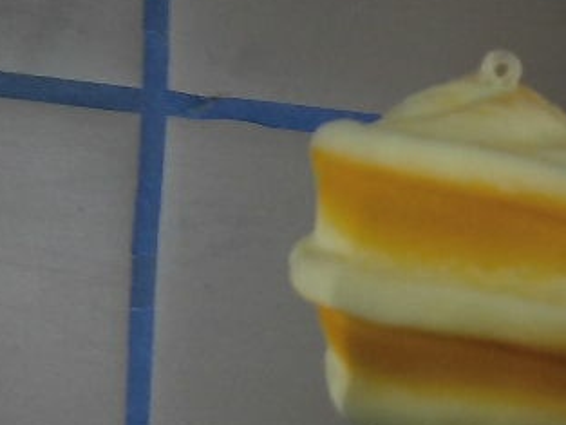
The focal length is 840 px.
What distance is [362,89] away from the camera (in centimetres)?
31.4

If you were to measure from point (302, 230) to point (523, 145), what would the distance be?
0.209 metres

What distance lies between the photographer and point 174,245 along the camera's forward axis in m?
0.345

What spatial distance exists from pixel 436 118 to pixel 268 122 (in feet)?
0.647

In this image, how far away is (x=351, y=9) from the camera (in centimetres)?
30.7

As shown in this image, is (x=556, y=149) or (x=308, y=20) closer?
(x=556, y=149)

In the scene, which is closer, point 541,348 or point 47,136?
point 541,348

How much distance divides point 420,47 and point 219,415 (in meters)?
0.172

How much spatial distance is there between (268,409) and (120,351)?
0.065m

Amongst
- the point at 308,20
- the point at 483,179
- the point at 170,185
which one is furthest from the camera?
the point at 170,185

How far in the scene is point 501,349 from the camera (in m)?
0.127

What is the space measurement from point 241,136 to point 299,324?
80mm

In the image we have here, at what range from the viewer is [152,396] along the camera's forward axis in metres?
0.365

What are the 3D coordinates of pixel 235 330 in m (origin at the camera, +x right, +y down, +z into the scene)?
(-0.018, 0.047, 0.350)

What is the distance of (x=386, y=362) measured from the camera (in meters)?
0.128

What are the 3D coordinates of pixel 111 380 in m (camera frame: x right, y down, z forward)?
(-0.070, 0.069, 0.366)

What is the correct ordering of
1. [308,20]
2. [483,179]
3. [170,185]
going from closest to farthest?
[483,179], [308,20], [170,185]

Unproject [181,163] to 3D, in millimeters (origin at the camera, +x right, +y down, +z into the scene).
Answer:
(-39, -19, 335)

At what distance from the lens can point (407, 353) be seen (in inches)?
5.02

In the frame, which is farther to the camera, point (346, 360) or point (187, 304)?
point (187, 304)

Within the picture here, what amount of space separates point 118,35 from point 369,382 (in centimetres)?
22.9

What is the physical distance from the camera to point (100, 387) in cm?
36.8

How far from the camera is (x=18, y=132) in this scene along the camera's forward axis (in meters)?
0.343
